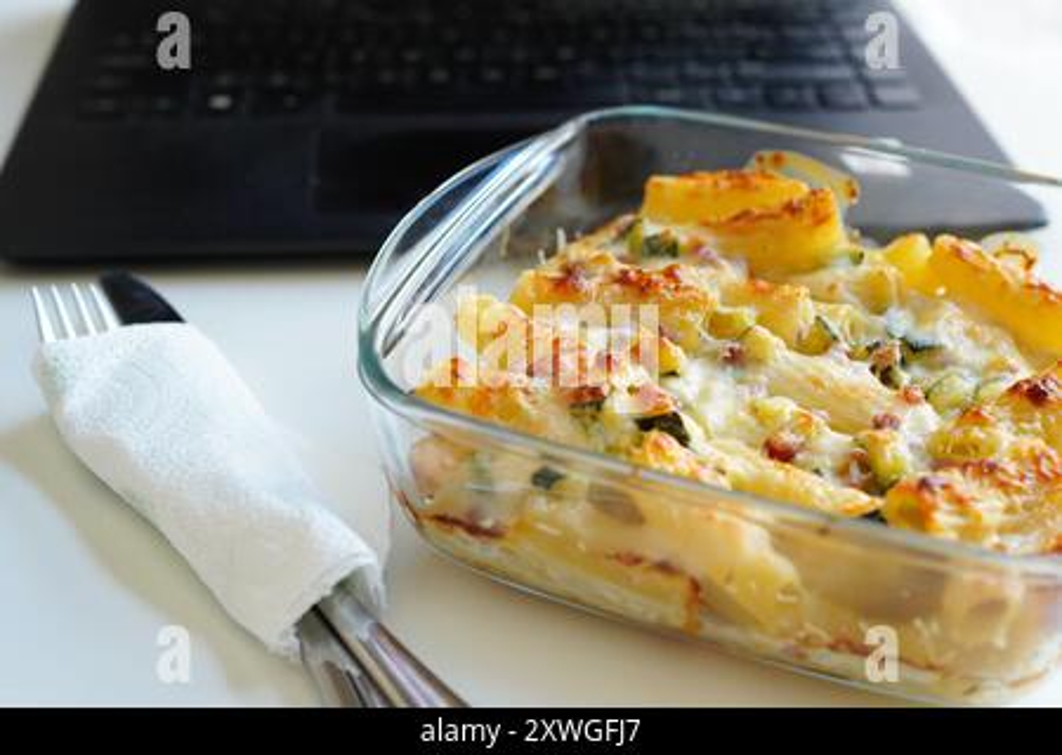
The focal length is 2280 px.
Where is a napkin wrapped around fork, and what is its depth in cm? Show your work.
Location: (208, 470)
Endpoints: (76, 338), (369, 602)
Span in the image = √((369 − 76)² + (602 − 338)²) = 394 px
Actual span ≈ 11.6 cm
Depth = focal length × actual span / span in the image = 2280 × 11.6 / 394 = 67.1 cm
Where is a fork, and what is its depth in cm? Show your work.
Location: (329, 624)
Endpoints: (41, 289), (404, 704)
Span in the image = √((404 − 41)² + (704 − 289)²) = 551 px
Actual span ≈ 15.1 cm
Depth = focal length × actual span / span in the image = 2280 × 15.1 / 551 = 62.5 cm
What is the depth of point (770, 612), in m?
0.601
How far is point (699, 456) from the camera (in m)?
0.627
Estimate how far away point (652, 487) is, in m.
0.595
